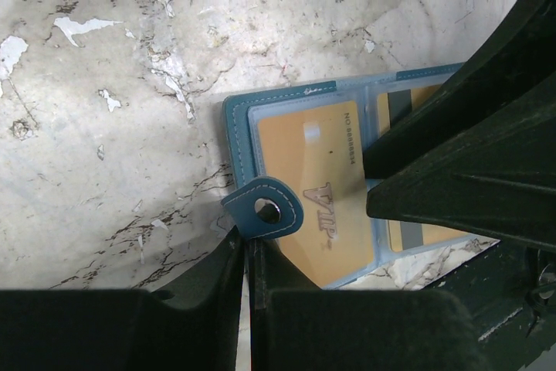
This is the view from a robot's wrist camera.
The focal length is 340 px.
Input: The gold credit card at pixel [410, 235] is to the right of the end effector, true?
Output: yes
Input: How far in front of the tool tip does the gold credit card at pixel [410, 235] sit along the approach axis, ignoring sideways offset? Measure in centimeters. Tell me briefly.
Output: Something like 1.8cm.
